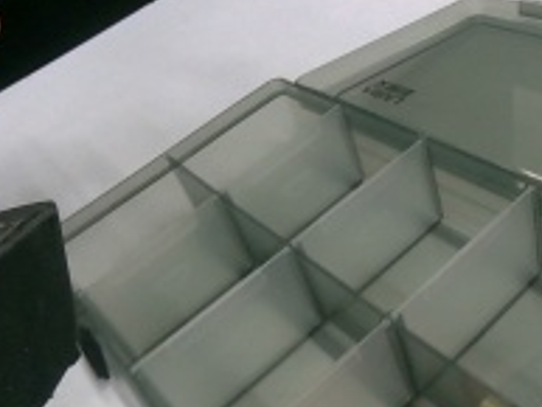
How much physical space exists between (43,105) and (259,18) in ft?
0.557

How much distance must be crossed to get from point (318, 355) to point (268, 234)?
4.7cm

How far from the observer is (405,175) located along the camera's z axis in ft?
0.720

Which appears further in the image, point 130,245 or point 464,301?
point 130,245

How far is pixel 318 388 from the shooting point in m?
0.158

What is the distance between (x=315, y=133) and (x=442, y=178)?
55 mm

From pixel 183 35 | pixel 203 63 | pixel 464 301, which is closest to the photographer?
pixel 464 301

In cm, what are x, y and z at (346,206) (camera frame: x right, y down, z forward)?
(2.6, 0.1, 20.8)

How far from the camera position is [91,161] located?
1.253ft

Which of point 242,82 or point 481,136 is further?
point 242,82

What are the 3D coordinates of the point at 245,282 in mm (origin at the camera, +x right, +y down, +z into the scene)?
(-8, 25, 195)

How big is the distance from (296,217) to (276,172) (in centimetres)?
2.5

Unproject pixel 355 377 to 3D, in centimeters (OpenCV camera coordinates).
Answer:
(2.3, 4.8, 16.5)

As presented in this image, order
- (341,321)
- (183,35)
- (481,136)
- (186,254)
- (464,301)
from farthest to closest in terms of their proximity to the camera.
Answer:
(183,35) > (481,136) > (186,254) > (341,321) > (464,301)

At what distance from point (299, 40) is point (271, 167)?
186 millimetres

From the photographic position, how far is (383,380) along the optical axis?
174mm

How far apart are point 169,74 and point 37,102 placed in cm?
11.0

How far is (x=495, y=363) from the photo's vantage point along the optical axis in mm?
187

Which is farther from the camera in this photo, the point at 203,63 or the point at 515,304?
the point at 203,63

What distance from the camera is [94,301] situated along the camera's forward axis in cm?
22.3

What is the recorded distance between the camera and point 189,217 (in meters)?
0.234

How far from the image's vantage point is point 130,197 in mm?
268

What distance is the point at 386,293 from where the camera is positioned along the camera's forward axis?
0.740 feet
